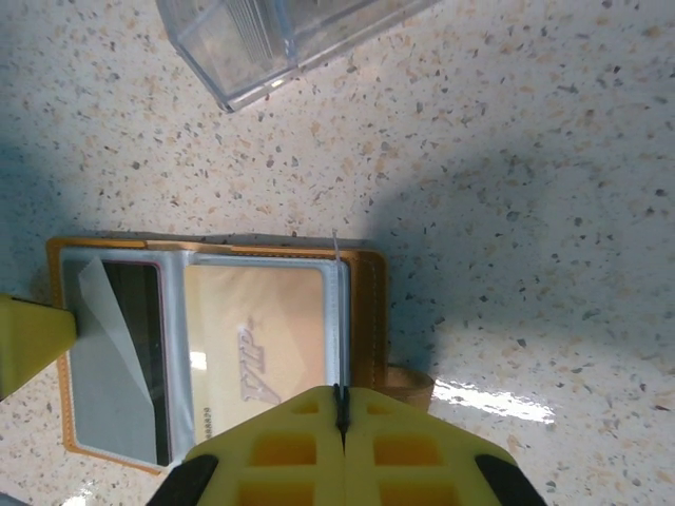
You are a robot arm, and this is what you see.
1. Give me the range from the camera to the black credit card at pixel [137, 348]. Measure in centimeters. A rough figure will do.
It's 17 centimeters away.
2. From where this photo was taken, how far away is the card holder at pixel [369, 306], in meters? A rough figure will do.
The depth is 0.14 meters.
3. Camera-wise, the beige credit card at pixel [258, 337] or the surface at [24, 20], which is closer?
Looks like the beige credit card at pixel [258, 337].
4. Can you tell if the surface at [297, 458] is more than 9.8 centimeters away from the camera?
nope
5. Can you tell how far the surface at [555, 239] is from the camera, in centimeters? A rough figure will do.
12 centimeters.
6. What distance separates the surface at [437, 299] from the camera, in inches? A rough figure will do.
Maybe 5 inches.
